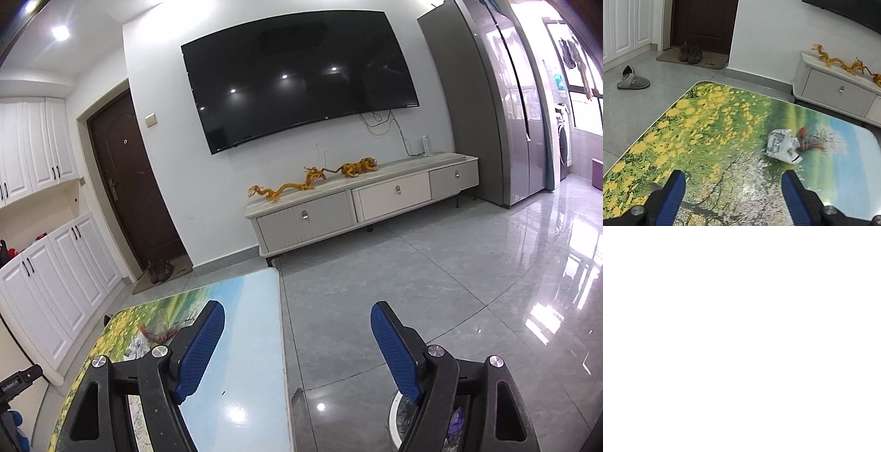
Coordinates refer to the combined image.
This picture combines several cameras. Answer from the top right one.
(1) Say the depth of the crumpled white wrapper seen at (781, 145). In centimetres, please. Reply in plain English.
Solution: By my estimate, the crumpled white wrapper seen at (781, 145) is 34.7 centimeters from the camera.
(2) how much farther is the grey slipper seen at (633, 81) compared to the red wrapper seen at (809, 142)
In centimetres, please. Reply in plain English.
Solution: The range offset of the grey slipper seen at (633, 81) beyond the red wrapper seen at (809, 142) is 90.6 centimeters.
(3) When you look at this photo, can you tell me which of the two, the flower-print table seen at (705, 138) or the white TV cabinet seen at (859, 97), is positioned farther away from the camera that took it? Reply in plain English.
Solution: Ranking the flower-print table seen at (705, 138) and the white TV cabinet seen at (859, 97) by depth, the farther comes out as the white TV cabinet.
(4) Is point (704, 216) or point (742, 170) the nearer one? Reply in plain English.
Solution: Checking point (704, 216) against point (742, 170), the one with less depth is point (704, 216).
(5) Estimate the true distance between the grey slipper seen at (633, 81) and the red wrapper seen at (809, 142). In centimetres, please. Reply in plain English.
Solution: The real-world distance between the grey slipper seen at (633, 81) and the red wrapper seen at (809, 142) is approximately 138.3 centimeters.
(6) Say the depth of point (759, 129). In centimetres, please. Reply in plain English.
Solution: Seen from the camera, point (759, 129) lies at a depth of 42.2 centimeters.
(7) Distance of point (863, 75) from the lens in centimetres? Reply in plain English.
Solution: The depth of point (863, 75) is 132.6 centimeters.
